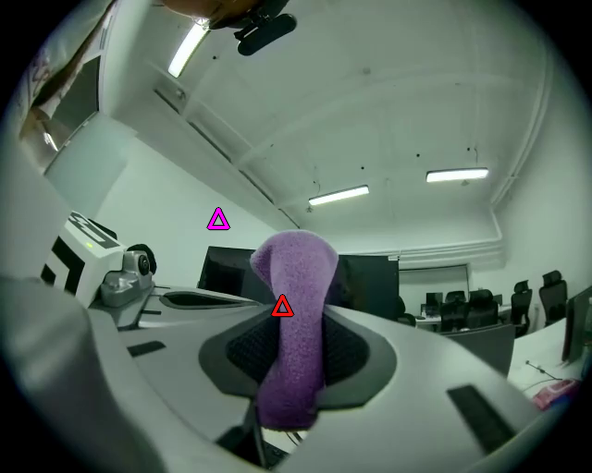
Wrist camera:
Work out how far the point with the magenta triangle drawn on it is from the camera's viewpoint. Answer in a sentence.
Along the camera's viewing axis, the point with the magenta triangle drawn on it is 8.1 feet out.
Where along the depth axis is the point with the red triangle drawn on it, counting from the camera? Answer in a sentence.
The point with the red triangle drawn on it appears at a camera distance of 0.3 feet.
